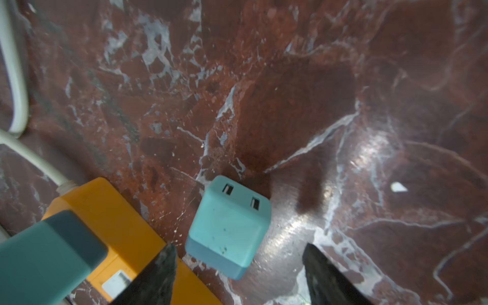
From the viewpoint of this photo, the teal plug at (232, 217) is nine centimetres away.
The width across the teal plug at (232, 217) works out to four centimetres.
